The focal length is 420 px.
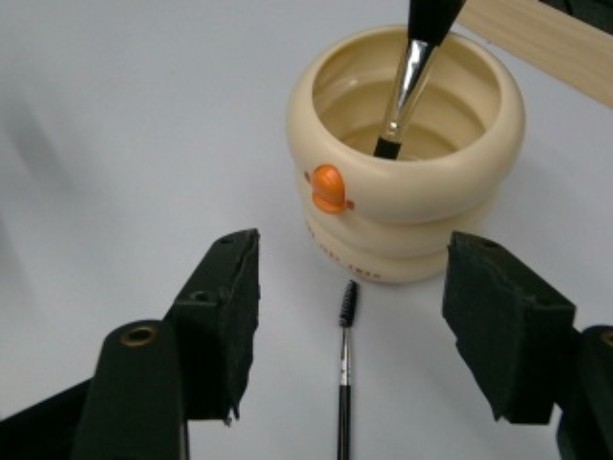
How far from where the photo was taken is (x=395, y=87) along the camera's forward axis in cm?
19.3

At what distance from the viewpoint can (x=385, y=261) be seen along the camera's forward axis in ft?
0.673

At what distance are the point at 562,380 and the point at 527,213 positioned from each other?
0.197 meters

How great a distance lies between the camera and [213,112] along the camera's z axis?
313mm

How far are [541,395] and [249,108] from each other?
0.279 m

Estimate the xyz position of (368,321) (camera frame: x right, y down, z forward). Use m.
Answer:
(0.034, 0.049, 0.224)

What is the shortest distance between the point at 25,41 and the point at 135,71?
0.431ft

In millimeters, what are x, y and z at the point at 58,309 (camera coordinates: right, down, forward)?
(-150, 48, 252)

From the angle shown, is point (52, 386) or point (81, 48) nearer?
point (52, 386)

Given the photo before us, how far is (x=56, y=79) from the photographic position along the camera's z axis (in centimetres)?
35.5

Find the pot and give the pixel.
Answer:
(405,152)

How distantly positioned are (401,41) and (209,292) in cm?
17.0

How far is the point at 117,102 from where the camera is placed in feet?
1.090

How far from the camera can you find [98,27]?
0.384 meters

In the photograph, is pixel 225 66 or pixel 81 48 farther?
pixel 81 48

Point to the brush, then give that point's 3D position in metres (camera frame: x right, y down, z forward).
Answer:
(345, 368), at (0.020, 0.071, 0.212)

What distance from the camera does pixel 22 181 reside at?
12.01 inches

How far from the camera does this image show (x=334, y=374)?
0.699 feet
